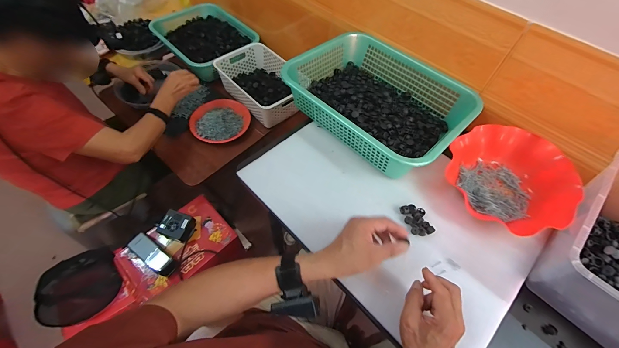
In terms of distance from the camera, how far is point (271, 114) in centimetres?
86.8

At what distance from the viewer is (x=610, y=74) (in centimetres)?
46.6

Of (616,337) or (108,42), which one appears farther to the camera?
(108,42)

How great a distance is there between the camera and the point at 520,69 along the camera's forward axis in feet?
1.782

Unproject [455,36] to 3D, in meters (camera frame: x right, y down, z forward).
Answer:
(0.319, -0.302, 0.597)

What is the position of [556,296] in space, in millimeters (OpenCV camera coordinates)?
(398, 198, 439)

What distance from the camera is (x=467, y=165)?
58.8cm

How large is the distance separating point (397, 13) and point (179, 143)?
0.757 meters

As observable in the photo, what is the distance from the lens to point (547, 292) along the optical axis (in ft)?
1.450

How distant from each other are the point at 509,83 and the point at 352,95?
33.0cm

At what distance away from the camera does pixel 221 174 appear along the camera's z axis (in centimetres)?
128.6

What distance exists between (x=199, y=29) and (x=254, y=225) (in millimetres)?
883

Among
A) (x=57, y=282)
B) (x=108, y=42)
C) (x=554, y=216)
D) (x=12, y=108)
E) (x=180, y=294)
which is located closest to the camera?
(x=180, y=294)

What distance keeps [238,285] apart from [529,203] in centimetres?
58.7

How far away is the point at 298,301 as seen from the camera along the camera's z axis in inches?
16.06

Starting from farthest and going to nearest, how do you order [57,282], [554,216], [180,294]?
[57,282]
[554,216]
[180,294]

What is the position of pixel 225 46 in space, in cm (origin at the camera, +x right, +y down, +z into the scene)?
(-34.0, -51.5, 109.7)

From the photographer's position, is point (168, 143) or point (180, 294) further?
point (168, 143)

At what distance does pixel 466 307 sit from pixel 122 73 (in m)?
1.112

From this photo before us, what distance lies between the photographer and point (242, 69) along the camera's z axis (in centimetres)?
104.3

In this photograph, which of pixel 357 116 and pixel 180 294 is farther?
pixel 357 116

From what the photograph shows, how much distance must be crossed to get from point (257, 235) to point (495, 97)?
1.050 meters

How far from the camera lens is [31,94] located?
63.3 centimetres
